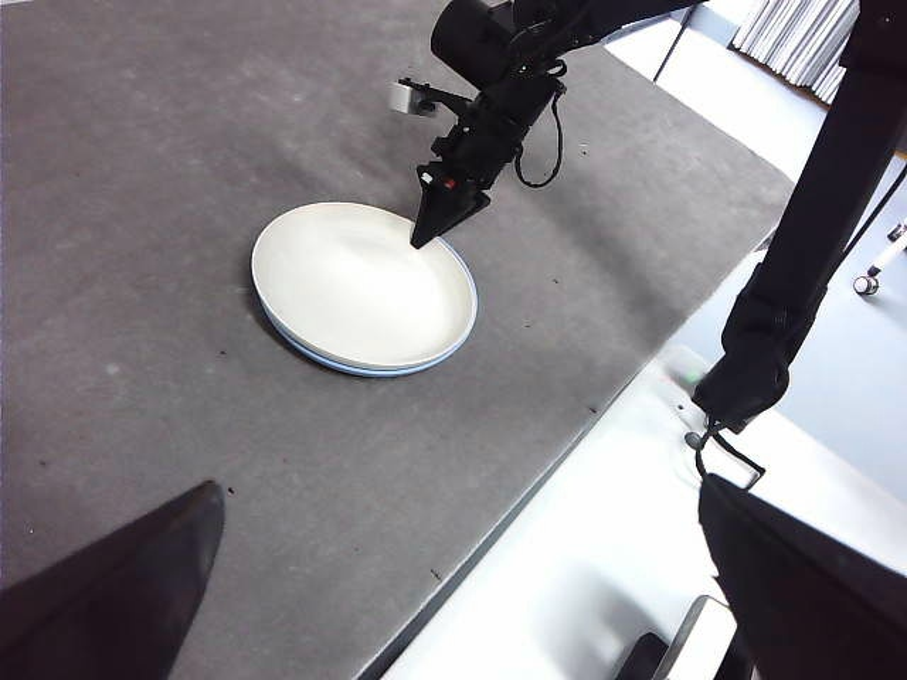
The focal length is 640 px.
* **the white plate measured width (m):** 0.204
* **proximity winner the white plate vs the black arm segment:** black arm segment
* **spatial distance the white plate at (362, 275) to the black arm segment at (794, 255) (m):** 0.372
